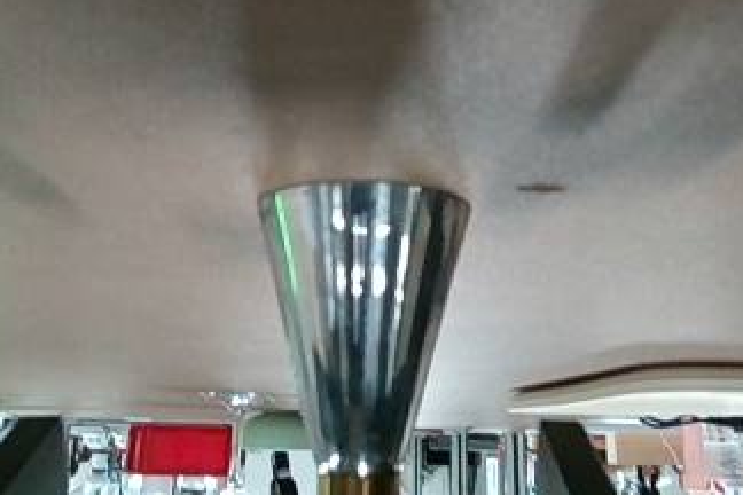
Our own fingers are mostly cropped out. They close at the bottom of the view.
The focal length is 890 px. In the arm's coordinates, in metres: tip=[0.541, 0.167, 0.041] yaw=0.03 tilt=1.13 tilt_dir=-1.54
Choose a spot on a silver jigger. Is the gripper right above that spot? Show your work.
Silver jigger: pixel (361, 319)
Going straight down, the gripper lands at: (300, 480)
Gap right in the image: about 0.011 m
Gap up in the image: about 0.024 m
Image right, in the arm's axes = (cos(yaw), sin(yaw)) = (cos(0.03), sin(0.03)) = (1.000, 0.030)
Image up, in the arm's axes = (-sin(yaw), cos(yaw)) = (-0.030, 1.000)
Move = gap right * image right + gap up * image up = 0.011 * (1.000, 0.030) + 0.024 * (-0.030, 1.000) = (0.010, 0.024) m
New position = tip + move = (0.541, 0.167) + (0.010, 0.024) = (0.551, 0.191) m
Distance to move = sqrt(0.010^2 + 0.024^2) = 0.026 m
Lined up (within 0.02 m)? 0.026 >= 0.02, so no
